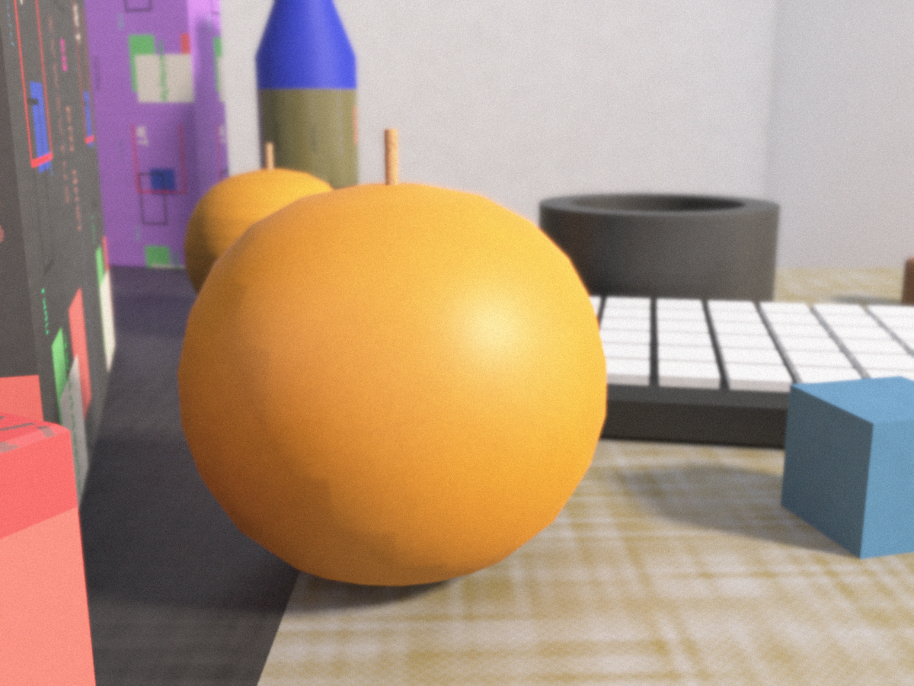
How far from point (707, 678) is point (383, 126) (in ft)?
10.473

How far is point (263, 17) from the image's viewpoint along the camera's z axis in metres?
3.036

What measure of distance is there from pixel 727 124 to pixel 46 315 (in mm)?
3783

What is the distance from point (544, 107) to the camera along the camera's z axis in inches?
135.23

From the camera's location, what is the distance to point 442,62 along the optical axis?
3.271 meters

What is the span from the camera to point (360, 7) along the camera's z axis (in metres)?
3.135

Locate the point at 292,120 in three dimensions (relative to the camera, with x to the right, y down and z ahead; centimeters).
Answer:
(-8.2, -11.0, 49.0)

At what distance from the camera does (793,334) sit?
32.1 centimetres

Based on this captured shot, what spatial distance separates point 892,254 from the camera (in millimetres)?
3263

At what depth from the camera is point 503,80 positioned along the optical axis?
11.025 ft

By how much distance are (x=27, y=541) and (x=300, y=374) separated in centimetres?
6.2

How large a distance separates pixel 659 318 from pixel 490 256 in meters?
0.193

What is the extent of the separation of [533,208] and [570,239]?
3.136 m

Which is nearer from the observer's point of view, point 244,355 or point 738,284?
point 244,355

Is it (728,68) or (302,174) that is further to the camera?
(728,68)

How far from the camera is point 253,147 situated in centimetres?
311.0

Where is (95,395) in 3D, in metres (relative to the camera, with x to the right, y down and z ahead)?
(-0.102, 0.015, 0.279)

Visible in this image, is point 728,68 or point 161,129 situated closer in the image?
point 161,129

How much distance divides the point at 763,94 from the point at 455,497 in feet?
12.776

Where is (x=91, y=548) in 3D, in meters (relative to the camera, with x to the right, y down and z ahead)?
(-0.076, 0.043, 0.206)

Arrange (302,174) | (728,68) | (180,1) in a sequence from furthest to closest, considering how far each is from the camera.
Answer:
(728,68), (180,1), (302,174)

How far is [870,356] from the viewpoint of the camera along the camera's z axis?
29.2 cm

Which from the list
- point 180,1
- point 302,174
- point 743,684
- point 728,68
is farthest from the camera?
point 728,68
